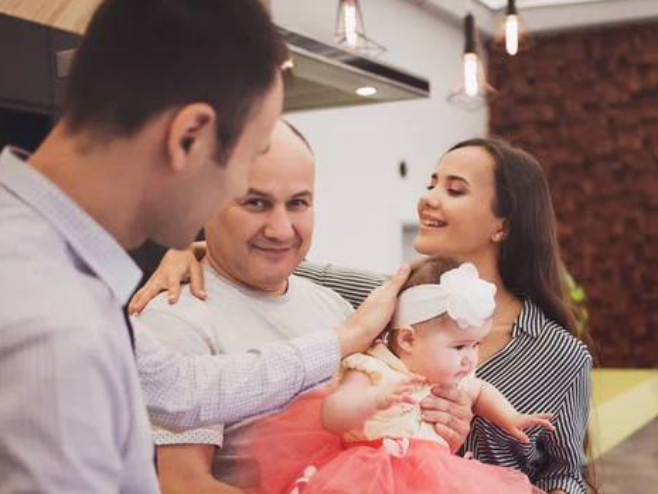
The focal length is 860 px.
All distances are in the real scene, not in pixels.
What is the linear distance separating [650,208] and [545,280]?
6236 mm

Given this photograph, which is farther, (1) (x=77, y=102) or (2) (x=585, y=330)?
(2) (x=585, y=330)

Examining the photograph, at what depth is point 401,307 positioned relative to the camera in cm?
162

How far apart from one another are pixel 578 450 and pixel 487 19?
659 cm

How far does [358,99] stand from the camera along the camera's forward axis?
4.24 meters

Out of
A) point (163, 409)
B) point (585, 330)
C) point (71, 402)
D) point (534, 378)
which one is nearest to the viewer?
point (71, 402)

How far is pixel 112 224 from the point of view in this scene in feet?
3.00

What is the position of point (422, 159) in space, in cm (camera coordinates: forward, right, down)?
(725, 78, -73)

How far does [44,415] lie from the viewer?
75 cm

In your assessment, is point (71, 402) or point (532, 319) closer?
point (71, 402)

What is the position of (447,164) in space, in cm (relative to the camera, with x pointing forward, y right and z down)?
(218, 30, -21)

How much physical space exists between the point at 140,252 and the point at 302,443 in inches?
95.1

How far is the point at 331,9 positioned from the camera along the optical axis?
168 inches

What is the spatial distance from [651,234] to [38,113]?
598 cm

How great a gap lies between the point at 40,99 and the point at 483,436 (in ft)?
8.13

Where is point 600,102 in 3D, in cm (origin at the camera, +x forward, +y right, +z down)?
(805, 250, -133)

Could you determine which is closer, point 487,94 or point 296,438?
point 296,438

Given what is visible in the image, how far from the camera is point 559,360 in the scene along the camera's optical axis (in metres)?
1.97

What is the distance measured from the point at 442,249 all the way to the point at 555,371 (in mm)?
405

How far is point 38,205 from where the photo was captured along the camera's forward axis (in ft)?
2.83

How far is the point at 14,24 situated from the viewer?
344 centimetres

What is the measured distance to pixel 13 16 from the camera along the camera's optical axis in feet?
11.4

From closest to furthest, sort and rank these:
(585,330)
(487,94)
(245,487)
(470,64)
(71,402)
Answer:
1. (71,402)
2. (245,487)
3. (585,330)
4. (470,64)
5. (487,94)
